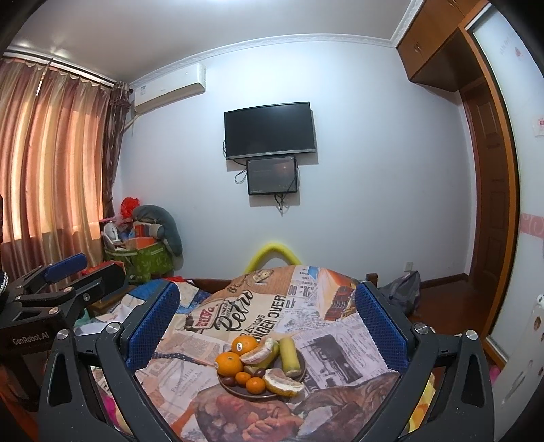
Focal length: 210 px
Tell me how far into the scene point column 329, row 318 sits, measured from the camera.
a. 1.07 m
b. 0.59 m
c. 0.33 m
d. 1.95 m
b. 0.59 m
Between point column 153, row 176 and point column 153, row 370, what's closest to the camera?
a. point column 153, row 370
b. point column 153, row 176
a. point column 153, row 370
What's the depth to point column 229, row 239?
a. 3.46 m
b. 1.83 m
b. 1.83 m
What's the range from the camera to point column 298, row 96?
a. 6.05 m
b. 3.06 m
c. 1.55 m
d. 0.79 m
c. 1.55 m
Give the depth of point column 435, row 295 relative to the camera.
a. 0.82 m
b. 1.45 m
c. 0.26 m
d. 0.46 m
b. 1.45 m
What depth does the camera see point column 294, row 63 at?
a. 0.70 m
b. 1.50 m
b. 1.50 m
